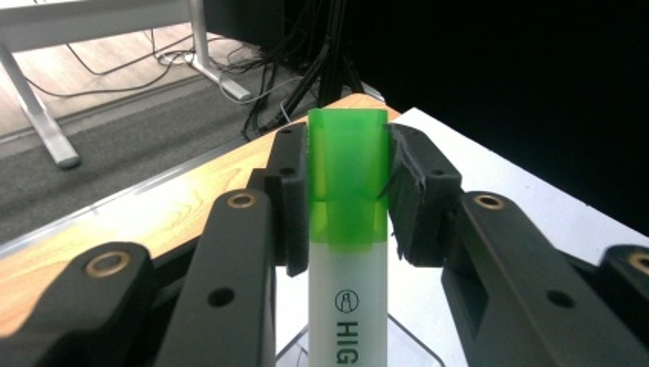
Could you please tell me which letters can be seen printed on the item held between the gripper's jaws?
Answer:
The letters "HIG"
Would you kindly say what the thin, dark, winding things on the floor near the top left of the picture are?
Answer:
Electrical cables
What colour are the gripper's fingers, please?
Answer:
The gripper's fingers are dark grey, close to black.
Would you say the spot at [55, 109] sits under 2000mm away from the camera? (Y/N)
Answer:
Y
